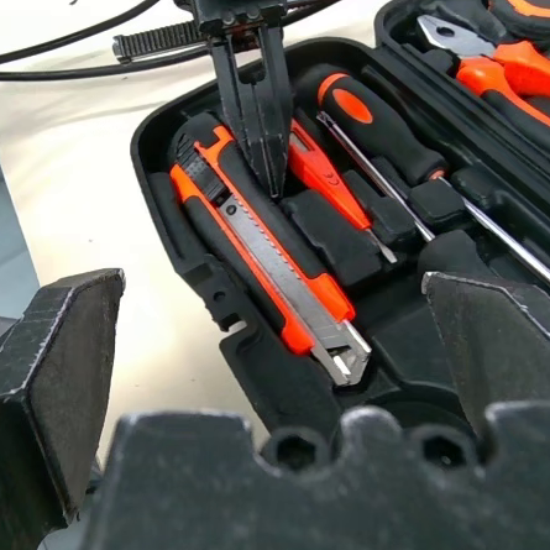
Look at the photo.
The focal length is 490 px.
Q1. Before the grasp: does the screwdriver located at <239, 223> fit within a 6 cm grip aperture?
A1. Yes

